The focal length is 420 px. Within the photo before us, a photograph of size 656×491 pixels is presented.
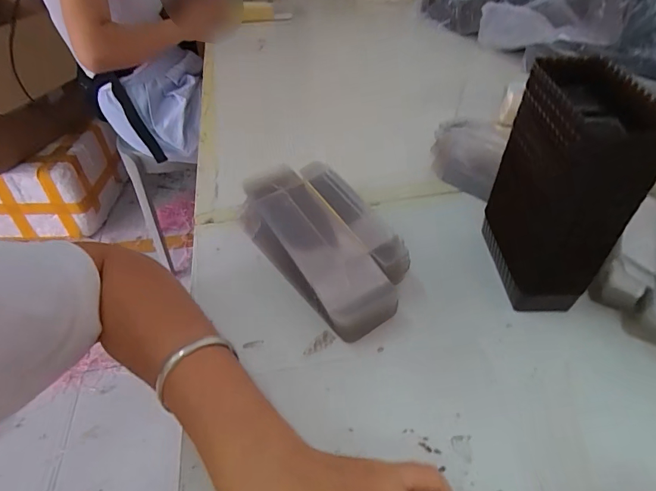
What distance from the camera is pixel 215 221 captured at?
18.16 inches

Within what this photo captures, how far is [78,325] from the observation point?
0.855 ft

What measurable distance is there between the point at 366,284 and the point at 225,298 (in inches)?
5.23

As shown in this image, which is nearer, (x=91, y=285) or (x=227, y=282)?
(x=91, y=285)

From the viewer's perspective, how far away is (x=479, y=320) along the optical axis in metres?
0.35

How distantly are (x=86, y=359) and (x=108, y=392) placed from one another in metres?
0.14

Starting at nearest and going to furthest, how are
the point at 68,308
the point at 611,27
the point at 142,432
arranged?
the point at 68,308
the point at 611,27
the point at 142,432

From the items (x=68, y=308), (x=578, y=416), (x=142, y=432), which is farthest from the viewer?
(x=142, y=432)

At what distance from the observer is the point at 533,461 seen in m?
0.27

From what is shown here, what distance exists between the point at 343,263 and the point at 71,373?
109.6cm

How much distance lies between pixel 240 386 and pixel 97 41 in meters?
0.79

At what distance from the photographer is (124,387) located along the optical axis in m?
1.12

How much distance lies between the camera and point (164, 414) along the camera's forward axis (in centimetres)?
106.4

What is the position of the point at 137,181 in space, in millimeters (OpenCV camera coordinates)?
(-543, -182, 1181)

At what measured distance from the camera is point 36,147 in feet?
4.67

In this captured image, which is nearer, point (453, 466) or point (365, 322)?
point (453, 466)

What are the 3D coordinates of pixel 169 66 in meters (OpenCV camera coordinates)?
(-0.387, -0.436, 1.013)

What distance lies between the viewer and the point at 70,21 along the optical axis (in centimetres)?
75.9

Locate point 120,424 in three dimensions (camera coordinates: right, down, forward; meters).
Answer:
(-0.520, 0.448, 1.042)

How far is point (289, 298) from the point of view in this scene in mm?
375

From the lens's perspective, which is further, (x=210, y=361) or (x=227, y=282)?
(x=227, y=282)

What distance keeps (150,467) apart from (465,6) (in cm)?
122.5

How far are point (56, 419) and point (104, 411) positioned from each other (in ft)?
0.36
